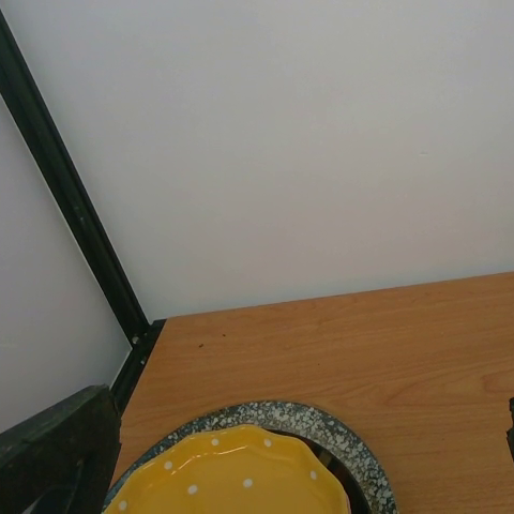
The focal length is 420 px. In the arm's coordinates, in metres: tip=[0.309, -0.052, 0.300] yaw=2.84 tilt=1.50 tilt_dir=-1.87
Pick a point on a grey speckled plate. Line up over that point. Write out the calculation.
Grey speckled plate: at (301, 420)
Where the gripper would land: below the image
Gap right in the image ≈ -0.051 m
Gap up in the image ≈ 0.230 m
Image right, in the arm's axes = (cos(yaw), sin(yaw)) = (cos(2.84), sin(2.84)) = (-0.955, 0.297)
Image up, in the arm's axes = (-sin(yaw), cos(yaw)) = (-0.297, -0.955)
Move = gap right × image right + gap up × image up = -0.051 × (-0.955, 0.297) + 0.230 × (-0.297, -0.955) = (-0.020, -0.235) m
Target = tip + move = (0.309, -0.052) + (-0.020, -0.235) = (0.289, -0.287) m
Distance to move = √((-0.020)² + (-0.235)²) = 0.236 m
Already lined up (within 0.02 m)? 0.236 ≥ 0.02, so no
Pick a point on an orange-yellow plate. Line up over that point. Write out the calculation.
Orange-yellow plate: at (243, 468)
Where the gripper would land: below the image
Gap right in the image ≈ -0.092 m
Gap up in the image ≈ 0.156 m
Image right, in the arm's axes = (cos(yaw), sin(yaw)) = (cos(2.84), sin(2.84)) = (-0.955, 0.297)
Image up, in the arm's axes = (-sin(yaw), cos(yaw)) = (-0.297, -0.955)
Move = gap right × image right + gap up × image up = -0.092 × (-0.955, 0.297) + 0.156 × (-0.297, -0.955) = (0.042, -0.176) m
Target = tip + move = (0.309, -0.052) + (0.042, -0.176) = (0.351, -0.228) m
Distance to move = √(0.042² + (-0.176)²) = 0.181 m
Already lined up (within 0.02 m)? 0.181 ≥ 0.02, so no
